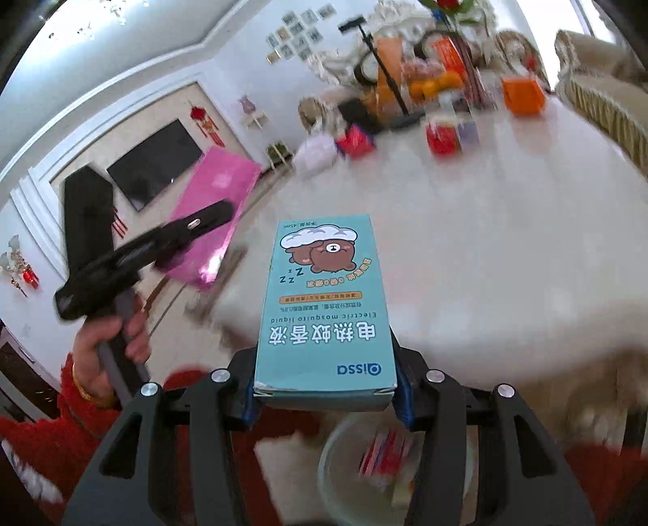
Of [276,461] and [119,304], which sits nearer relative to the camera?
[119,304]

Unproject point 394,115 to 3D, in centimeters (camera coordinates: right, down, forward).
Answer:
(19.8, -45.1, 62.8)

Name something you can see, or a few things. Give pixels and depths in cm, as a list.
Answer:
- bin (336,477): 31.9 cm
- white table (486,251): 18.1 cm
- teal mosquito-liquid box (326,307): 8.9 cm

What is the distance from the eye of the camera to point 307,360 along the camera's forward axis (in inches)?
3.03

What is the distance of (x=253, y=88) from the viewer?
9.129 ft

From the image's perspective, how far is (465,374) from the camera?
0.445 feet

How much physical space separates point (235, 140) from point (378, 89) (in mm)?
3219

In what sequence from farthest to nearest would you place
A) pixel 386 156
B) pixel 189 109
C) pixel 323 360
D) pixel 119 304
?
pixel 189 109 → pixel 386 156 → pixel 119 304 → pixel 323 360

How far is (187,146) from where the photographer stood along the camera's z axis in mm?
2616

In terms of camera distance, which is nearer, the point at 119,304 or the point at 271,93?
the point at 119,304

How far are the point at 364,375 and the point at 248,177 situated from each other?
0.643ft

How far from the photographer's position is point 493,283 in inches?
6.21

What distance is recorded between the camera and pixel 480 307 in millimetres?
152

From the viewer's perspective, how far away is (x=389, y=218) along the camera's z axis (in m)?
0.29

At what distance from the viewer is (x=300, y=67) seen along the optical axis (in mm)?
2402

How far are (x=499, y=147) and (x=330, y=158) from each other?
39.1cm

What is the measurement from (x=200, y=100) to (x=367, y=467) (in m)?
4.06

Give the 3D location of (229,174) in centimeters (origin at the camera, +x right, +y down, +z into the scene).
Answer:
(-8.8, -8.1, 19.9)
